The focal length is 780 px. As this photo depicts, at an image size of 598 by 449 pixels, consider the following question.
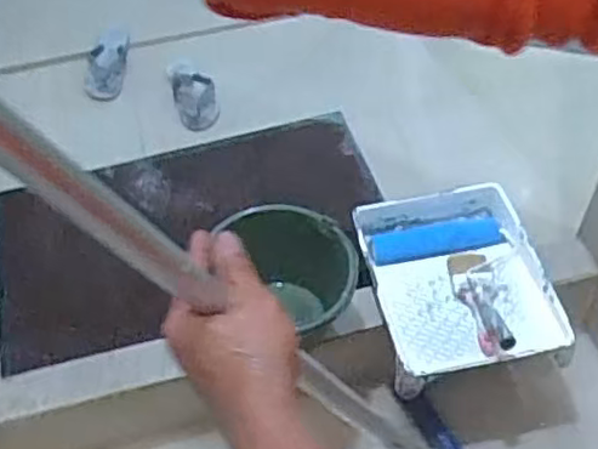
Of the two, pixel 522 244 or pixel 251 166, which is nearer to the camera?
pixel 522 244

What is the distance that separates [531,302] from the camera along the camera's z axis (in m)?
1.347

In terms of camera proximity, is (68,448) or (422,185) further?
(422,185)

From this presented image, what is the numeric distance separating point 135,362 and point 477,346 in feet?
1.875

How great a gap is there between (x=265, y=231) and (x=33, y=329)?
608 millimetres

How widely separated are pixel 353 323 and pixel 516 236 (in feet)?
1.188

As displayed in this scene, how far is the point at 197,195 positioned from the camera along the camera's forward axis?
1.825m

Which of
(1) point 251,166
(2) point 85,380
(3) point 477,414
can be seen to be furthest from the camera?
(1) point 251,166

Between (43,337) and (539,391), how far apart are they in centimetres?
99.4

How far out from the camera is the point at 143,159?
189.7cm

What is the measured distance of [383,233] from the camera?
4.897 ft

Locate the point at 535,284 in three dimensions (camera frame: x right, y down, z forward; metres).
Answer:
(0.415, 0.105, 1.376)

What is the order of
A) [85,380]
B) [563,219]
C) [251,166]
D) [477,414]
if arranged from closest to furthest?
[85,380]
[477,414]
[563,219]
[251,166]

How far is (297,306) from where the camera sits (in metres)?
1.389

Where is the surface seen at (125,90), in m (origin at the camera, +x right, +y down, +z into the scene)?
(-0.431, -0.333, 1.912)

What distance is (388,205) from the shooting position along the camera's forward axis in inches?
59.56

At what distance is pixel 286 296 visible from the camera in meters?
1.388

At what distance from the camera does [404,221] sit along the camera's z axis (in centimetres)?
150.9

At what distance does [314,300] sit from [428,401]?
0.277 meters

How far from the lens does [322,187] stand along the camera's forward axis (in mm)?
1932

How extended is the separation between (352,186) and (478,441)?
739mm

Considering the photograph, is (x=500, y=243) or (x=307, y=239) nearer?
(x=307, y=239)

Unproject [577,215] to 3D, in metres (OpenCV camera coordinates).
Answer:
(0.607, -0.020, 1.710)
